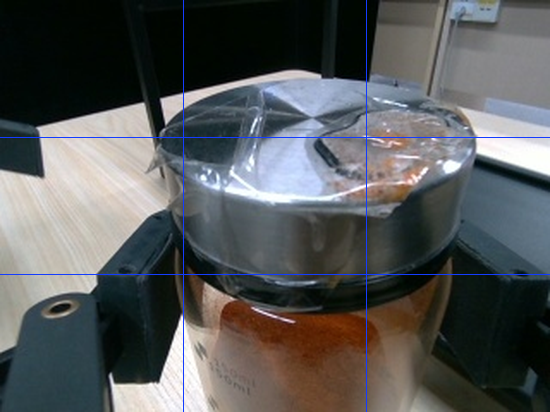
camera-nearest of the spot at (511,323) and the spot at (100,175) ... The spot at (511,323)
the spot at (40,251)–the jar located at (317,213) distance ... 27.1 cm
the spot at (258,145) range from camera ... 6.4 cm
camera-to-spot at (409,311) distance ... 6.6 cm
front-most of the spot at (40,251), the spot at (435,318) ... The spot at (435,318)
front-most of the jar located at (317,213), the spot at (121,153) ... The jar located at (317,213)
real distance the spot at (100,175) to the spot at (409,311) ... 35.4 cm
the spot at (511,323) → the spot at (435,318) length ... 1.3 cm
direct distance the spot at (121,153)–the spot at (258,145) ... 37.8 cm
